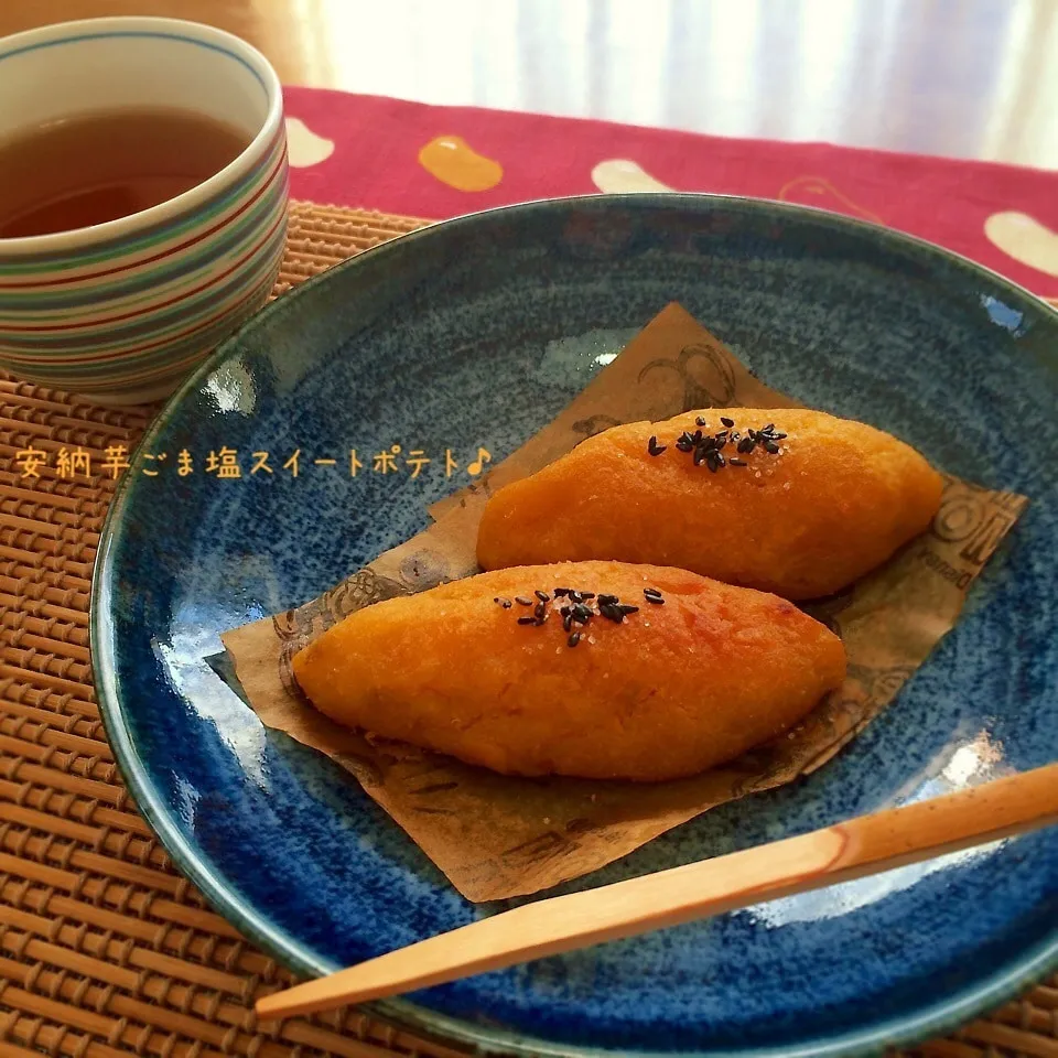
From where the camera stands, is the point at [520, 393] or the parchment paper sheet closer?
The parchment paper sheet.
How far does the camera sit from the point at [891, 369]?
11.4 in.
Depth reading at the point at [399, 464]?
11.4 in.
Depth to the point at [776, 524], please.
10.7 in.
